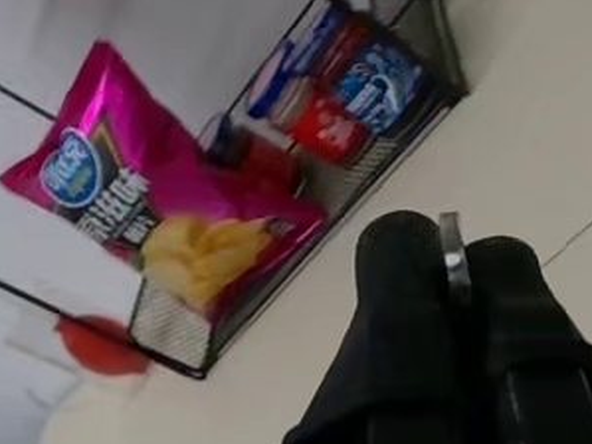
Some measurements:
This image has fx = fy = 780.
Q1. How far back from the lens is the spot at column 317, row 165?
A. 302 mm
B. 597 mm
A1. B

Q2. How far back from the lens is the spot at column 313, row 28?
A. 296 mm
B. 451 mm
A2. B

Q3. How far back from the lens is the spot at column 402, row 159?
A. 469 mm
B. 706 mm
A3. A

